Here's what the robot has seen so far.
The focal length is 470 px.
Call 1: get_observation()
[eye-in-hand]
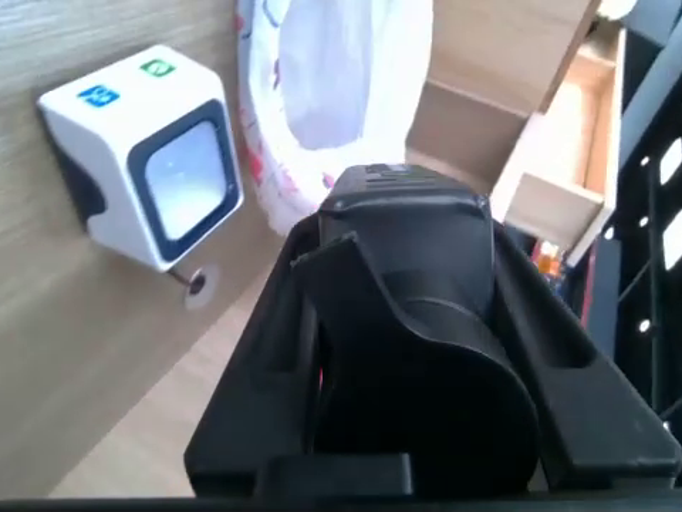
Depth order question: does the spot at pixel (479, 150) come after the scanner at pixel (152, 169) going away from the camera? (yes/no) Yes
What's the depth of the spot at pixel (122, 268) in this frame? 40.0 centimetres
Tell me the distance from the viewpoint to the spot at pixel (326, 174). 46.1 centimetres
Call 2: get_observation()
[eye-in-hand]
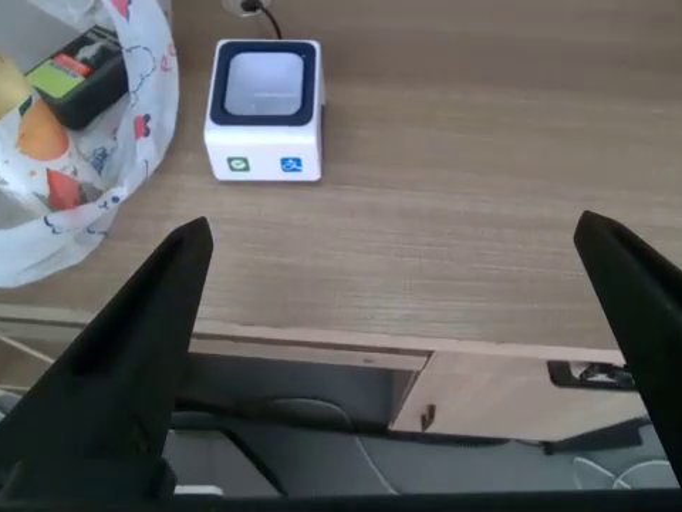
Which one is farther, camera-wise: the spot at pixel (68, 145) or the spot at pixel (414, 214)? The spot at pixel (414, 214)
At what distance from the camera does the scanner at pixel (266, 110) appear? 39.1 centimetres
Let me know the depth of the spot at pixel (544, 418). 69.7 centimetres
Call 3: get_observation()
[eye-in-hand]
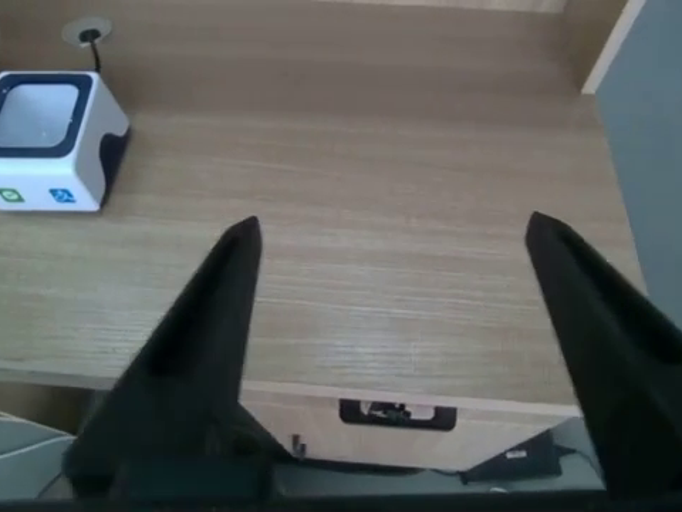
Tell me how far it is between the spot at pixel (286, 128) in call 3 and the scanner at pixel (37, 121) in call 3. 22.0 centimetres
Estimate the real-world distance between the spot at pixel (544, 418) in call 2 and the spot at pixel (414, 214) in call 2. 47.2 centimetres
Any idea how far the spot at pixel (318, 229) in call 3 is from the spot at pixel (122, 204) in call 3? 18.6 centimetres
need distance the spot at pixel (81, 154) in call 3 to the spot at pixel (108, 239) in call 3 7.6 centimetres
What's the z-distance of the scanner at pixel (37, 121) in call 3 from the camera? 40.6 centimetres
